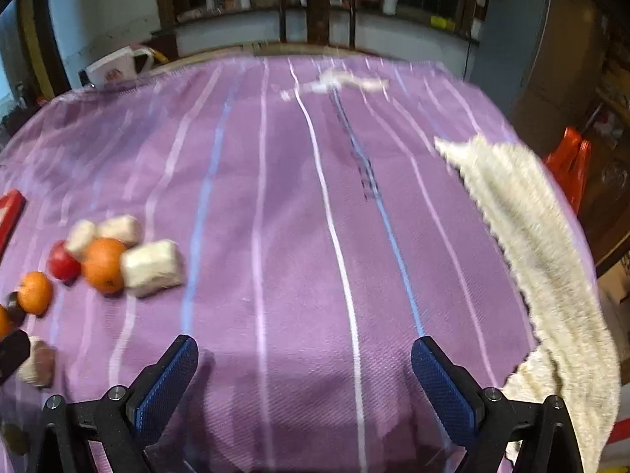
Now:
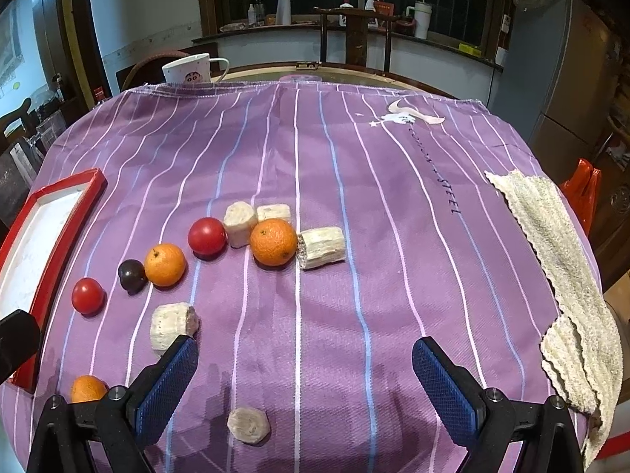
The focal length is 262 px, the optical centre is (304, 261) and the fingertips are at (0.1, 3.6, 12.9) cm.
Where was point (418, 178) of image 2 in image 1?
[314, 153]
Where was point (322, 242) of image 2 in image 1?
[140, 265]
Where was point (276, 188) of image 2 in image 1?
[140, 193]
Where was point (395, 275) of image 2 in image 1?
[239, 304]
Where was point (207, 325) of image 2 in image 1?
[59, 359]
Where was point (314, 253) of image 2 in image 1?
[135, 280]
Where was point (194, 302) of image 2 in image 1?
[53, 333]
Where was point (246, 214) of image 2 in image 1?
[87, 234]
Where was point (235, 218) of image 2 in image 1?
[78, 240]
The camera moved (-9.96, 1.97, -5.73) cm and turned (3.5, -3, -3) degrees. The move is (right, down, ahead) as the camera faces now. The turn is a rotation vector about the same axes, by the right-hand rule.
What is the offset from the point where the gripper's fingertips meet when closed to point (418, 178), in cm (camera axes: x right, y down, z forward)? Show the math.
Match in image 1: (314, 153)
Lens distortion: too large to triangulate
Depth ≈ 25.3 cm
Right of the camera ≈ 12.4 cm
Down from the camera ≈ -9.0 cm
From the fingertips = (right, down, depth) - fingertips = (12.4, -9.0, 25.3) - (0.1, 3.6, 12.9) = (12.3, -12.6, 12.4) cm
Between the fingers? no
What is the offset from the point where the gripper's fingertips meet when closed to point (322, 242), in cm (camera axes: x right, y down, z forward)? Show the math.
Match in image 1: (140, 265)
Lens distortion: too large to triangulate
Depth ≈ 19.1 cm
Right of the camera = (x - centre x) × depth / focal length = (322 - 304) × 19.1 / 262 = 1.3 cm
Down from the camera = (y - centre y) × depth / focal length = (242 - 261) × 19.1 / 262 = -1.4 cm
From the fingertips = (right, down, depth) - fingertips = (1.3, -1.4, 19.1) - (0.1, 3.6, 12.9) = (1.2, -5.0, 6.2) cm
Between the fingers? no
